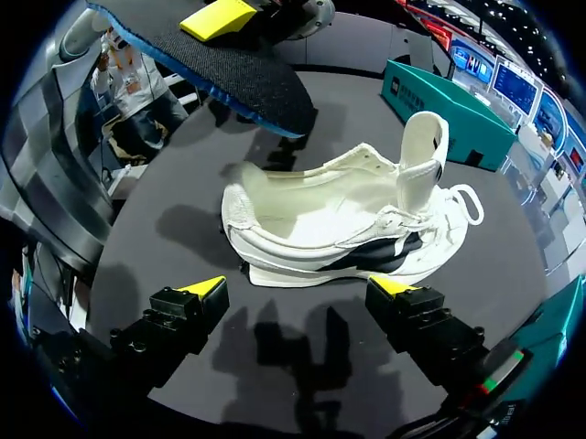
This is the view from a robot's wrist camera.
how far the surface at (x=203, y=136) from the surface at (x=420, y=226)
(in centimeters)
Roughly 44.1 centimeters in a straight line.
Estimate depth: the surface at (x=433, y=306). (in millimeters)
It's roughly 61 millimeters from the lens.
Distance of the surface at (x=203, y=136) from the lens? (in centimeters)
Approximately 38.5 centimeters.
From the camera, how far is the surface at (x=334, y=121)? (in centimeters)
It's roughly 40.9 centimeters from the lens.
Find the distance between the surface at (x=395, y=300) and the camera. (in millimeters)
I'd estimate 74 millimeters.
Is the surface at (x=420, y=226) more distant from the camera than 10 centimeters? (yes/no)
Yes.
